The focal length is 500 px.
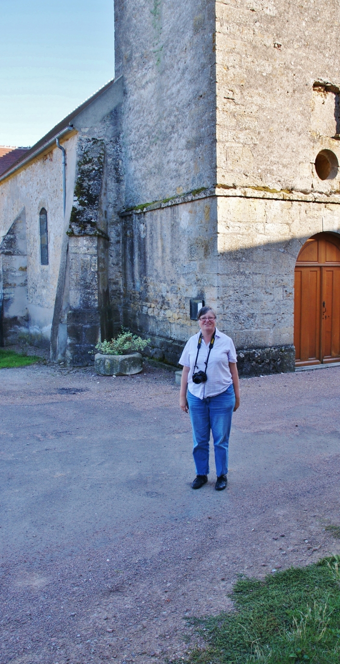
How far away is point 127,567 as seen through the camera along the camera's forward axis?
10.9ft

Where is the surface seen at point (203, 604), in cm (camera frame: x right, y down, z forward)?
(19, 157, 290)

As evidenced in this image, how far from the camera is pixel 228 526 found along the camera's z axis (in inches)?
152

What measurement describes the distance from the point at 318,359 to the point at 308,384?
1.74 m

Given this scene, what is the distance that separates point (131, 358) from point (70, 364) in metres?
1.50

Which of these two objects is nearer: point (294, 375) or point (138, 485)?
point (138, 485)

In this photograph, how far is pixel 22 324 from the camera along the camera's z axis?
1569 centimetres

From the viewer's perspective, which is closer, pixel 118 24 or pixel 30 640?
pixel 30 640

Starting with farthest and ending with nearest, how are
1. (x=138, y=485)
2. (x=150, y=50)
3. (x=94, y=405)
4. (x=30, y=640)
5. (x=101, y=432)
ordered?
(x=150, y=50), (x=94, y=405), (x=101, y=432), (x=138, y=485), (x=30, y=640)

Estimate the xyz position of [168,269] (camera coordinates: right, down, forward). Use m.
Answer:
(-0.03, -1.27, 10.29)

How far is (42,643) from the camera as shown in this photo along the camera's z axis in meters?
2.61

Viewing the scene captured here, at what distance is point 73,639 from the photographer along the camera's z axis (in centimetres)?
264

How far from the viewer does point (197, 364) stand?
4396 mm

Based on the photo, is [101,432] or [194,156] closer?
[101,432]

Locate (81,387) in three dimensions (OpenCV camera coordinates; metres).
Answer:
(-1.57, 0.99, 8.93)

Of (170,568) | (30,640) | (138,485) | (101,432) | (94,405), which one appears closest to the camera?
(30,640)

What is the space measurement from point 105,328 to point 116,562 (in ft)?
27.8

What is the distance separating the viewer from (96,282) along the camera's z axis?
10722 millimetres

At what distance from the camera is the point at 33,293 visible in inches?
598

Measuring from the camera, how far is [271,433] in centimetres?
614

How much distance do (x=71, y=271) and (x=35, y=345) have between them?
5.11 metres

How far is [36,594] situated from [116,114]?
11243mm

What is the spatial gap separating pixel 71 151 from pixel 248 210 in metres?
5.16
